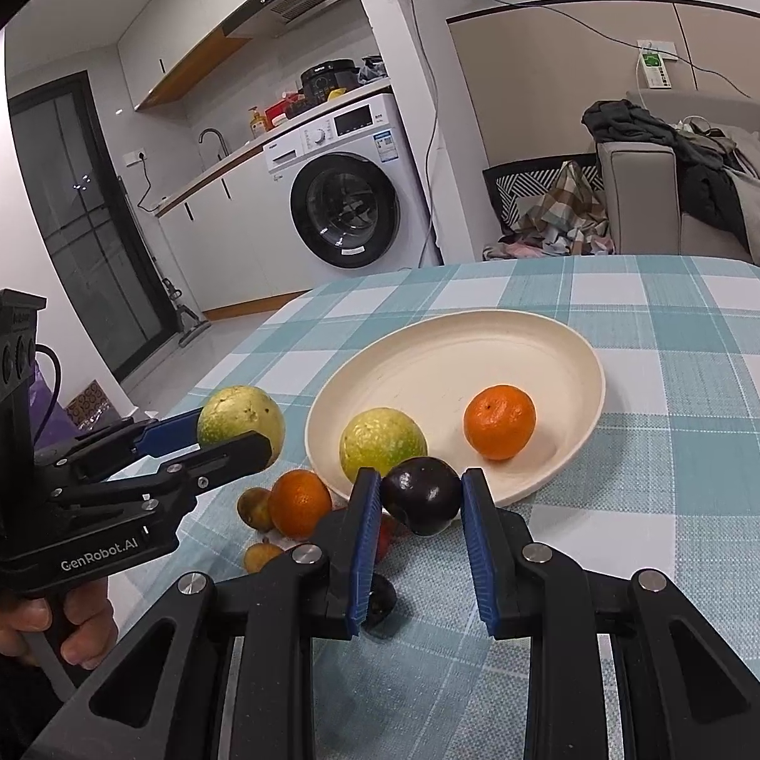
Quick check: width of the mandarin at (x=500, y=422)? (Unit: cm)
Maybe 4 centimeters.

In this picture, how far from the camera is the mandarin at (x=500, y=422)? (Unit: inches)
8 inches from the camera.

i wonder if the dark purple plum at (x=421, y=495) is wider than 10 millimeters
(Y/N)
Y

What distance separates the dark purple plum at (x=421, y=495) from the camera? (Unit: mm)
Roughly 112 millimeters from the viewpoint.

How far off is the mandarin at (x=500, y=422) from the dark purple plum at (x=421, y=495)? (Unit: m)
They're about 0.09 meters apart.

